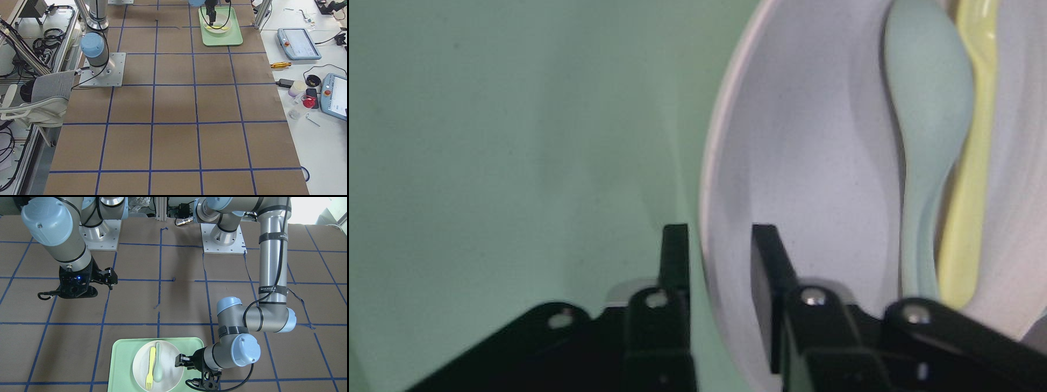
Query: Alignment to the fork at 982,83, two components please: lateral and vertical. No need to be exact.
Result: right 10 centimetres, up 5 centimetres
Query: Along the approach direction, how far is the fork at 982,83 past the fingertips? No need to be exact.
Result: around 5 centimetres
Query: How far am I from the plate at 804,153, measured at the fingertips? No need to be exact.
Result: around 5 centimetres
